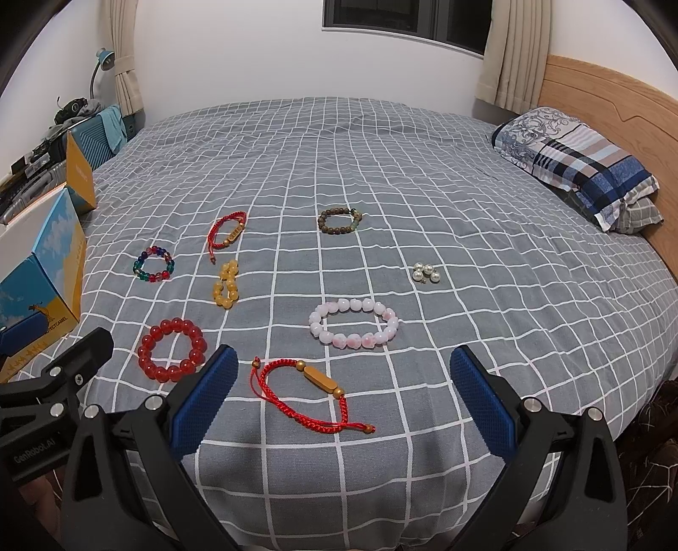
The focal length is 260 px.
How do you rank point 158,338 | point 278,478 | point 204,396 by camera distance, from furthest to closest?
point 158,338, point 278,478, point 204,396

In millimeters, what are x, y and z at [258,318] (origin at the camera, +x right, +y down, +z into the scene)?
(-81, 39, 231)

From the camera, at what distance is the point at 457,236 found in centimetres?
35.0

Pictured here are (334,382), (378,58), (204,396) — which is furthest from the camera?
(378,58)

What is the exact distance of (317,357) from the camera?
20.3 cm

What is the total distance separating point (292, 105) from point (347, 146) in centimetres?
49.1

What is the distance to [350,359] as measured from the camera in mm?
203

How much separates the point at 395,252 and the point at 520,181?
594 mm

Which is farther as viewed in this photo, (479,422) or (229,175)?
(229,175)

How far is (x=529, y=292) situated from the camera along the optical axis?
0.277 metres

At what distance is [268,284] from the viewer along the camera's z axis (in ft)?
0.855

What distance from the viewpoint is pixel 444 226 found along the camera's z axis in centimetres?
36.5

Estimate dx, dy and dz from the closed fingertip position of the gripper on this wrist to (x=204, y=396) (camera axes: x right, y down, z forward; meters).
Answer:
(-0.050, 0.005, -0.055)

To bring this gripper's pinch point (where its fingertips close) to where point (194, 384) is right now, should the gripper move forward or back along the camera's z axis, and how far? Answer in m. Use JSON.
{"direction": "back", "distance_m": 0.055}

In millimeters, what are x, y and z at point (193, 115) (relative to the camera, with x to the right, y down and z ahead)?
(-707, -747, 888)

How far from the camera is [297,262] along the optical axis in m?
0.288

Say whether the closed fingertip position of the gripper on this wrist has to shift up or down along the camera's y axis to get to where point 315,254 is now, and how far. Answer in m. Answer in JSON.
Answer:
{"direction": "up", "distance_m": 0.062}

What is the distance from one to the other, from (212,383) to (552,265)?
1.418 feet

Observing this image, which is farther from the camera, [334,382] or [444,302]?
[444,302]

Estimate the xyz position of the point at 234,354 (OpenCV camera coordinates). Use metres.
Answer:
(-0.049, 0.034, 0.103)

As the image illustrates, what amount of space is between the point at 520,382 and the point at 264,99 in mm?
1312

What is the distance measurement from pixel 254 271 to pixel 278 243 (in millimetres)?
53

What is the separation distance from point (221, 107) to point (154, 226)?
37.14 inches

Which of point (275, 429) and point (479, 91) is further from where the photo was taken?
point (479, 91)

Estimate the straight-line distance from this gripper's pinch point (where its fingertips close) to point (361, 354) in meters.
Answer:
0.082

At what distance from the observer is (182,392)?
68mm

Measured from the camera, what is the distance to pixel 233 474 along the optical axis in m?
0.122
